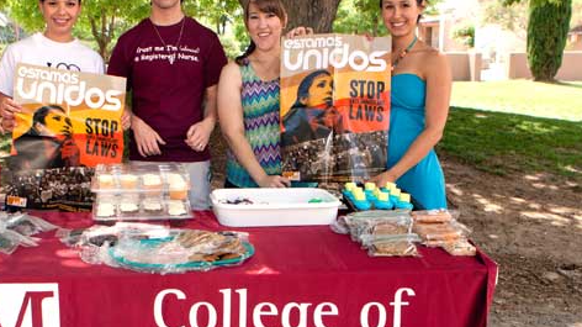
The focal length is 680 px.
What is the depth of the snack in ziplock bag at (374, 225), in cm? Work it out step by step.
Edges: (346, 231), (413, 222)
Physical span ≈ 26.5 cm
Span in pixels = sqrt((413 - 346)^2 + (231 - 222)^2) = 68 px
Distance = focal length * physical span / span in pixels = 680 * 26.5 / 68 = 265.0 cm
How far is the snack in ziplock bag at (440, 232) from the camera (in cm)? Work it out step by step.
Edges: (417, 235), (465, 233)
Physical span ≈ 19.2 cm
Span in pixels = sqrt((465 - 417)^2 + (235 - 233)^2) = 48 px
Distance = focal length * physical span / span in pixels = 680 * 19.2 / 48 = 272.0 cm
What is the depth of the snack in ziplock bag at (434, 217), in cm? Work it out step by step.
Edges: (413, 218), (455, 218)
Physical span ≈ 17.4 cm
Span in pixels = 455 - 413 = 42 px
Distance = focal length * physical span / span in pixels = 680 * 17.4 / 42 = 281.7 cm
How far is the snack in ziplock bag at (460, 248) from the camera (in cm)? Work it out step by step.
Edges: (440, 247), (476, 247)
Physical span ≈ 13.5 cm
Span in pixels = 476 - 440 = 36 px
Distance = focal length * physical span / span in pixels = 680 * 13.5 / 36 = 255.0 cm
